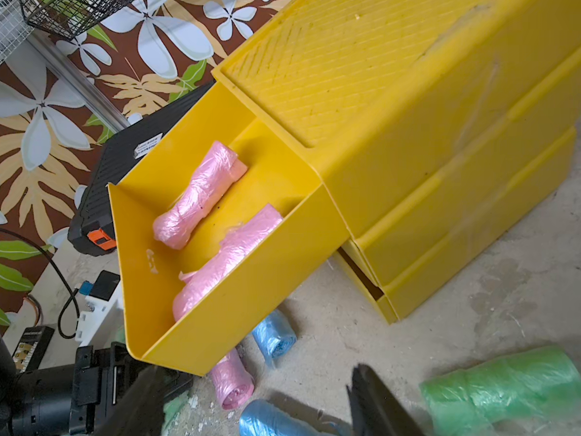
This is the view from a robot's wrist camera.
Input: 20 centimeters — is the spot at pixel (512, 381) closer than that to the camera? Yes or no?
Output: No
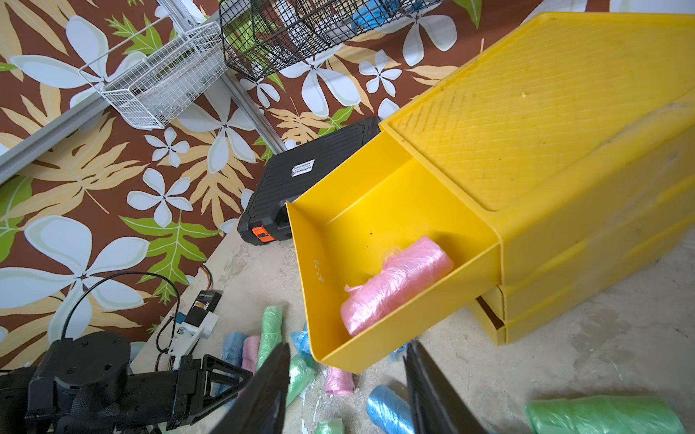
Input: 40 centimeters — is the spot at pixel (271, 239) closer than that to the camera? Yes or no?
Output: No
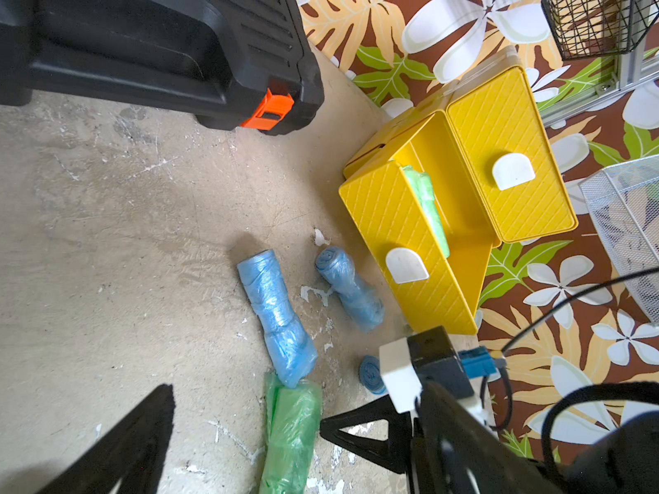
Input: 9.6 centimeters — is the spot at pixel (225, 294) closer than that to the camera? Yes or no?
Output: No
